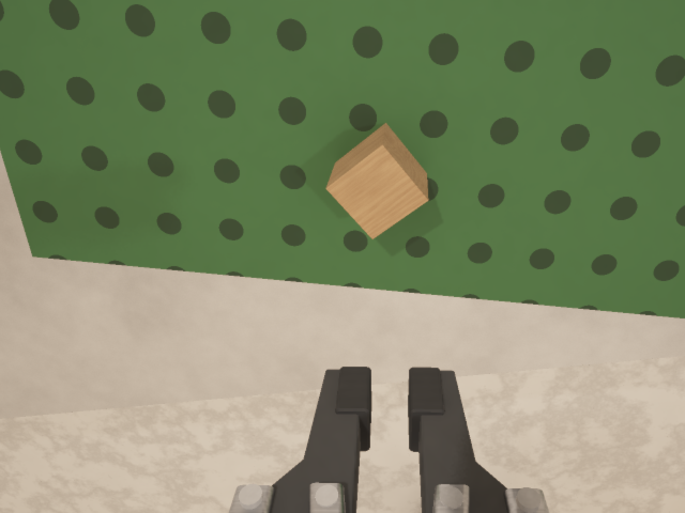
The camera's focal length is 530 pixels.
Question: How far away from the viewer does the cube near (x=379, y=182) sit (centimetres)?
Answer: The depth is 31.1 centimetres.

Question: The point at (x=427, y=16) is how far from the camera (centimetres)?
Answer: I'd say 30.2 centimetres.

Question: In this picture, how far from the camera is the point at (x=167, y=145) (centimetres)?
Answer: It's roughly 36.3 centimetres from the lens.

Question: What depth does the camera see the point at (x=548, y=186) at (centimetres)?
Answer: Looks like 34.4 centimetres.

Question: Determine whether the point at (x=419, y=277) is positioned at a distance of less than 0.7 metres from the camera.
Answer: yes

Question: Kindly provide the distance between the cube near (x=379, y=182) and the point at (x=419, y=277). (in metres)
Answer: That's roughly 0.108 metres.

